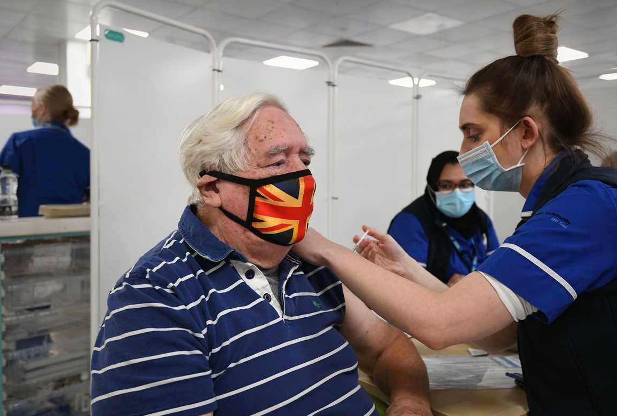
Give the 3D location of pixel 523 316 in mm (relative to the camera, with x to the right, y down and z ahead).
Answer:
(463, 232, 1144)

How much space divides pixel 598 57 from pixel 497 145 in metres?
8.47

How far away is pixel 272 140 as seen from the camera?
130 cm

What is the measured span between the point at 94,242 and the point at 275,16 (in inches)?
187

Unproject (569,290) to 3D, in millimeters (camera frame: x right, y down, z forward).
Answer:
(539, 171, 1099)

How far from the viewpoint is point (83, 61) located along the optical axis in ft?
24.5

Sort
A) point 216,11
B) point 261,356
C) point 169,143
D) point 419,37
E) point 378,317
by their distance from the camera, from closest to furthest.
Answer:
1. point 261,356
2. point 378,317
3. point 169,143
4. point 216,11
5. point 419,37

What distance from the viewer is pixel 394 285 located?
4.00 ft

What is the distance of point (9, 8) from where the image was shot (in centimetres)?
598

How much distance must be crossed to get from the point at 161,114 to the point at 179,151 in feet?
4.73

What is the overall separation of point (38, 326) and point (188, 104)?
1.38 m

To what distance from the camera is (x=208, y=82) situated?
293 centimetres

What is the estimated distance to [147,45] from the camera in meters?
2.61

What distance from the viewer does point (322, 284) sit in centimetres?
145

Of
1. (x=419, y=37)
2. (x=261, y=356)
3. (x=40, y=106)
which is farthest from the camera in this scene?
(x=419, y=37)

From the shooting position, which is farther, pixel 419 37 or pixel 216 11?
pixel 419 37

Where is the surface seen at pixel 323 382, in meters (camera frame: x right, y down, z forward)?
(0.03, 0.40, 1.23)

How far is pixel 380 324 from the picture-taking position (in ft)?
5.26

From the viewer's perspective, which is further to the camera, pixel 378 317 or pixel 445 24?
pixel 445 24

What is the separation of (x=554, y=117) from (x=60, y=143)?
3221 mm

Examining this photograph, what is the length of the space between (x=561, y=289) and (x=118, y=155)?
203 cm

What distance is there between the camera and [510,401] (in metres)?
1.37

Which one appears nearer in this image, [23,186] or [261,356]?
[261,356]
